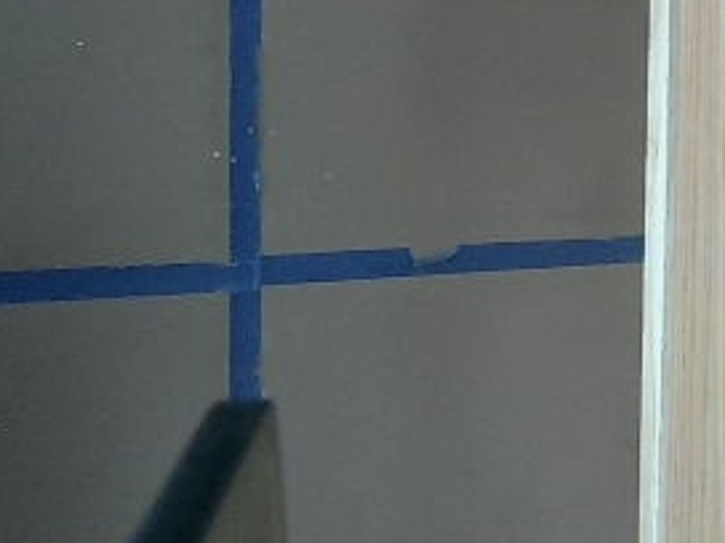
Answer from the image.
i need the depth for the spot at pixel 625,198
Tell me briefly. -> 425 mm.
Estimate how far from the lens the spot at pixel 697,232 is. Answer in a sentence. -> I'd estimate 392 mm.
The spot at pixel 179,110 — depth? Tell me briefly. -> 393 mm from the camera.
Next, the distance between the spot at pixel 179,110 and the spot at pixel 625,198. Answer in a sentence. -> It comes to 151 mm.
What distance separates the spot at pixel 414,483 from the spot at pixel 681,320? Tell me briefly. -> ~104 mm
How far from the spot at pixel 297,35 is the spot at pixel 694,307? Tell me briefly. -> Just about 154 mm.
Range to the spot at pixel 694,307? Tell me briefly. -> Estimated at 397 mm.
